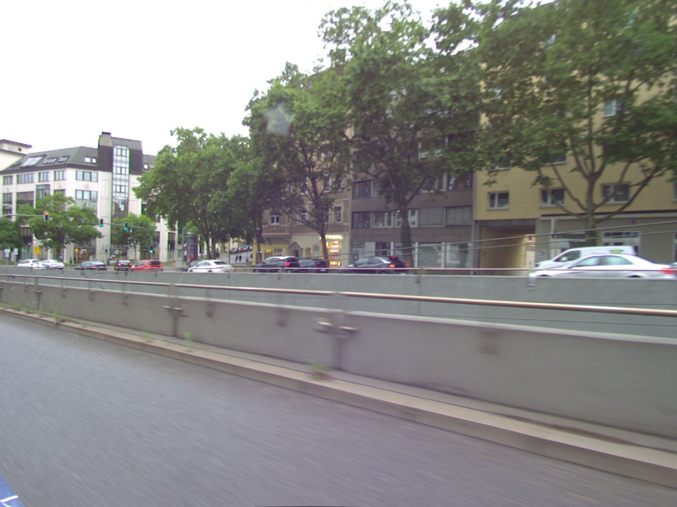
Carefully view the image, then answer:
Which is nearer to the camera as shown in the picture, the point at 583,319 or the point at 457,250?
the point at 583,319

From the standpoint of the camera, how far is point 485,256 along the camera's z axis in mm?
36135

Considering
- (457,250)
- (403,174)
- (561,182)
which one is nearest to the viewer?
(403,174)

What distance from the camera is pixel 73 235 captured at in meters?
66.8

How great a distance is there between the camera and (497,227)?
3481cm

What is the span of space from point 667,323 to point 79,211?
7716 cm

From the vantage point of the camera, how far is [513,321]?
12574 mm

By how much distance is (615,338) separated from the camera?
11153mm

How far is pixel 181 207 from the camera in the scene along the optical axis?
158 feet

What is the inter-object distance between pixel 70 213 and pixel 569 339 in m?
86.5

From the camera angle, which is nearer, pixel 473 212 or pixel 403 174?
pixel 403 174

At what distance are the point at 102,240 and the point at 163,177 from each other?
3699 centimetres

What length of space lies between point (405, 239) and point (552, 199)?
35.3ft

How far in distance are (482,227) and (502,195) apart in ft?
19.0

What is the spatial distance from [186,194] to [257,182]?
21.1 m

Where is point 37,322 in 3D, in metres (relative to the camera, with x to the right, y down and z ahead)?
(-7.01, 1.55, 9.38)

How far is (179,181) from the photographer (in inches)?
1672

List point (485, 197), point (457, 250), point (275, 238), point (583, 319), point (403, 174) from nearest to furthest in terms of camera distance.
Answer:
point (583, 319) → point (403, 174) → point (485, 197) → point (457, 250) → point (275, 238)

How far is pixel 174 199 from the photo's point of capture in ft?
147

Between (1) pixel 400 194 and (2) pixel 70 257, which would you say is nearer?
(1) pixel 400 194

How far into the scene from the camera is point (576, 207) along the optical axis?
30581 millimetres

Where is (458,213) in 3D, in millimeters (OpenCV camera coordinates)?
(10044, -3302, 36192)

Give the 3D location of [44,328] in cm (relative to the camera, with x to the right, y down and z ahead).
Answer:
(-641, 159, 879)
